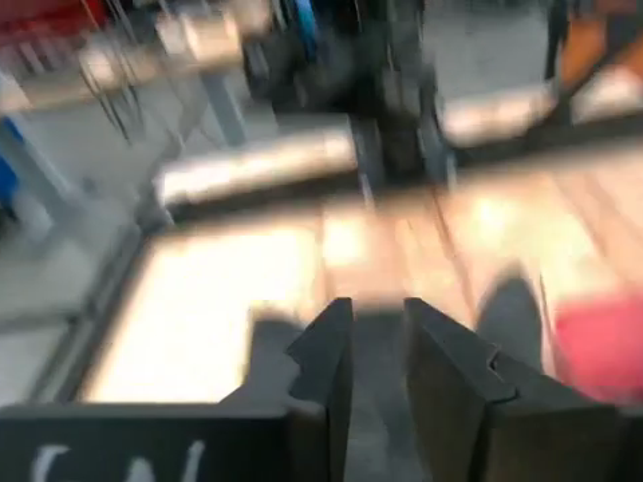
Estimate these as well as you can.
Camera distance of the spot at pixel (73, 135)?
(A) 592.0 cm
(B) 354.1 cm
B
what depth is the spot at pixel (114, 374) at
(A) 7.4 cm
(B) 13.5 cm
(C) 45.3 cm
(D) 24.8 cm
C
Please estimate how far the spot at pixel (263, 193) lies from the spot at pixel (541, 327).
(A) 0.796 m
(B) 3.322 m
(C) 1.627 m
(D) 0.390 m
D
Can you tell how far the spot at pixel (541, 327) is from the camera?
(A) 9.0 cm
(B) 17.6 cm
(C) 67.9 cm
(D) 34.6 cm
D
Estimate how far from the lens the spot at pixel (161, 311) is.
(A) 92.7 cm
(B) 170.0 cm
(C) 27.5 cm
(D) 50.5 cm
D
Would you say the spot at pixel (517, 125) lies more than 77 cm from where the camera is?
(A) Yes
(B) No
B
